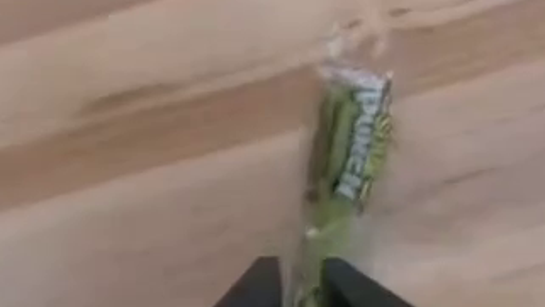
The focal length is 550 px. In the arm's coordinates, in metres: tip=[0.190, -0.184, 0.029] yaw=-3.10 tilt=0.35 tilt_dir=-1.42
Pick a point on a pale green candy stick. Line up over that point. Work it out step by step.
Pale green candy stick: pixel (347, 158)
Where the gripper would land: (299, 247)
Offset right in the image ≈ 0.013 m
Offset up in the image ≈ 0.025 m
Image right, in the arm's axes = (cos(yaw), sin(yaw)) = (cos(-3.10), sin(-3.10)) = (-0.999, -0.042)
Image up, in the arm's axes = (-sin(yaw), cos(yaw)) = (0.042, -0.999)
Move = offset right · image right + offset up · image up = 0.013 · (-0.999, -0.042) + 0.025 · (0.042, -0.999) = (-0.012, -0.026) m
Goal = tip + move = (0.190, -0.184) + (-0.012, -0.026) = (0.178, -0.210) m
Distance to move = √((-0.012)² + (-0.026)²) = 0.029 m
Lined up before the move (within 0.02 m)? 0.029 ≥ 0.02, so no
